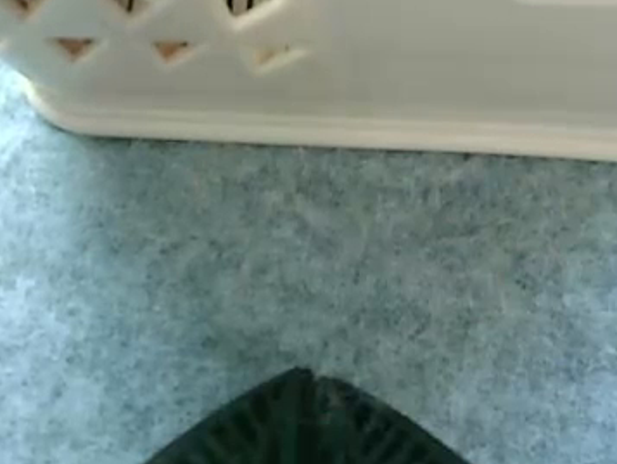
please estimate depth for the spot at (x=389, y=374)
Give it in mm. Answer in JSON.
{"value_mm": 141}
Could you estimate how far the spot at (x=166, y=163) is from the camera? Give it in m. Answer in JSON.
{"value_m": 0.157}
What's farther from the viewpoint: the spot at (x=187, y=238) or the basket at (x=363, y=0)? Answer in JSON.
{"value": "spot at (x=187, y=238)"}
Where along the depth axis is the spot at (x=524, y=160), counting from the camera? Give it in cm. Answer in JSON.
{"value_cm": 14.5}
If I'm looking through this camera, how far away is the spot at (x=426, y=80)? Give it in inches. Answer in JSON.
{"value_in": 4.8}
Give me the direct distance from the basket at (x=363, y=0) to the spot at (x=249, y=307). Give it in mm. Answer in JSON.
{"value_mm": 68}
